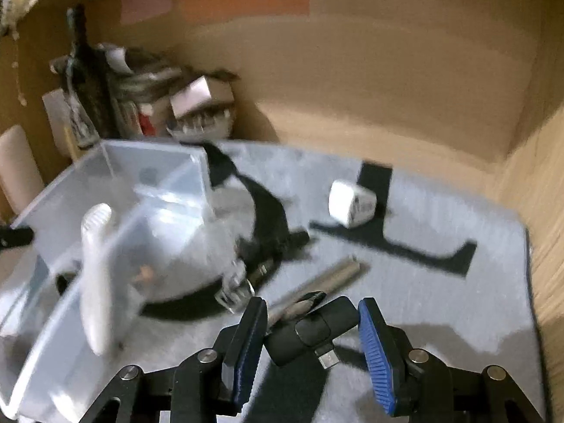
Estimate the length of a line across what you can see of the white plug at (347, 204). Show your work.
Actual size ≈ 4.8 cm
Edges: (328, 200), (375, 211)
Size in pixels = √((375 - 328)² + (211 - 200)²) = 48 px
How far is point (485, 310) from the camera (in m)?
0.20
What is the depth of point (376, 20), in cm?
24.6
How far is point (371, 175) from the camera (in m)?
0.32
